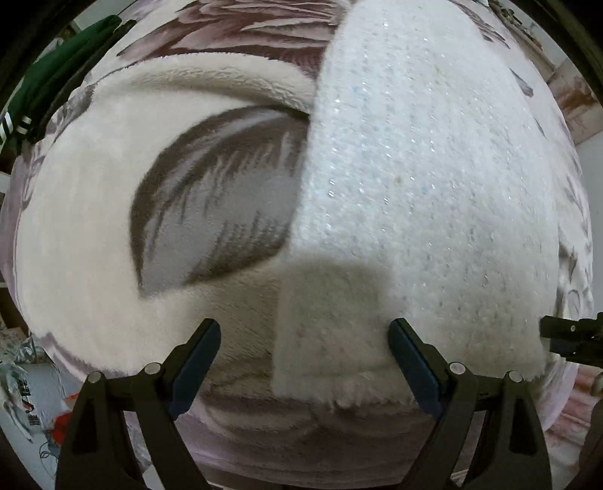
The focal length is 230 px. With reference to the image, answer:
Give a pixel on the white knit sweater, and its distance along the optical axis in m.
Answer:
(415,181), 0.128 m

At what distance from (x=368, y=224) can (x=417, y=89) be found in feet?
0.414

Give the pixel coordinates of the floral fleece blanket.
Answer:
[94,241]

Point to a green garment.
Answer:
[57, 72]

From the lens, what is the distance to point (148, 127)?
0.477ft

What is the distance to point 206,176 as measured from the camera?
0.473 feet

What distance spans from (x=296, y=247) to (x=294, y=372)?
0.079m

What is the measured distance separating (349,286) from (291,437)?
121 mm

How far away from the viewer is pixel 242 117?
0.149 metres

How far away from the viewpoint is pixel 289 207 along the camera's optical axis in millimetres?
144

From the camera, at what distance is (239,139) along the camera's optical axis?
148mm

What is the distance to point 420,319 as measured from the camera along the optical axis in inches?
4.90

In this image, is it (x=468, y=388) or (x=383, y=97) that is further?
(x=383, y=97)

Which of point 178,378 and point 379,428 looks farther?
point 379,428

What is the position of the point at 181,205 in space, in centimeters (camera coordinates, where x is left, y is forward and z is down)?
(8.4, 14.2, -3.4)

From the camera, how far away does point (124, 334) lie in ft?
0.428

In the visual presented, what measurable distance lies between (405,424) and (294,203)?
0.618 feet

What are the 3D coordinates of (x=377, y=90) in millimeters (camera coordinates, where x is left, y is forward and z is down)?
(-55, 129, -119)

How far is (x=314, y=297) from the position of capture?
13.1cm
